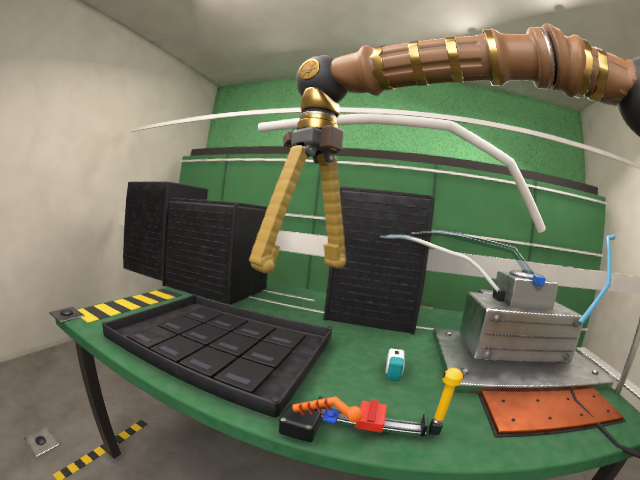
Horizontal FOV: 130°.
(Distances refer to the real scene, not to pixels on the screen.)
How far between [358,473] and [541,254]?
240.8 centimetres

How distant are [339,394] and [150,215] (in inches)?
60.56

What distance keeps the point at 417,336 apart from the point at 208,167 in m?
2.569

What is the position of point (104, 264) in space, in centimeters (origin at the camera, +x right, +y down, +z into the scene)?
(-206.7, 23.5, 215.6)

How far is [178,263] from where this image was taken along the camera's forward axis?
1.430 m

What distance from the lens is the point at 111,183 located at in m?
2.134

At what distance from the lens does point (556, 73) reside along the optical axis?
234mm

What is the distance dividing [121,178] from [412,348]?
2.804m

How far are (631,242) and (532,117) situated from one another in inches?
68.38

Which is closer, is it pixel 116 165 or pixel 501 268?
pixel 501 268

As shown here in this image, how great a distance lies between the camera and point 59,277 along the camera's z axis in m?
1.662

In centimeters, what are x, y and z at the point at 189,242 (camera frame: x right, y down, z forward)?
(-70.2, 1.3, 141.1)

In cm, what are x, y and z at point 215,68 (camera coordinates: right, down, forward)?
(-126.7, -208.0, 283.0)

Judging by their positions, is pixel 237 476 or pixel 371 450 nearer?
pixel 371 450

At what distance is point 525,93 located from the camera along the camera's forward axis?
229.7 centimetres

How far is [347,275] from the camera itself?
1.286 meters

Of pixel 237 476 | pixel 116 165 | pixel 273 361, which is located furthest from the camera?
pixel 116 165

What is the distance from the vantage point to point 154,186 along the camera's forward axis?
61.16 inches

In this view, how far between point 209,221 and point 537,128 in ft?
11.061

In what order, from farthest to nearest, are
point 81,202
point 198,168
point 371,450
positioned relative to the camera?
point 198,168 > point 81,202 > point 371,450

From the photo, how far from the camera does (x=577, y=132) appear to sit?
2178 millimetres

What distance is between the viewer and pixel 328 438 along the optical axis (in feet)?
1.710

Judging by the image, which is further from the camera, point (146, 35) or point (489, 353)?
point (146, 35)
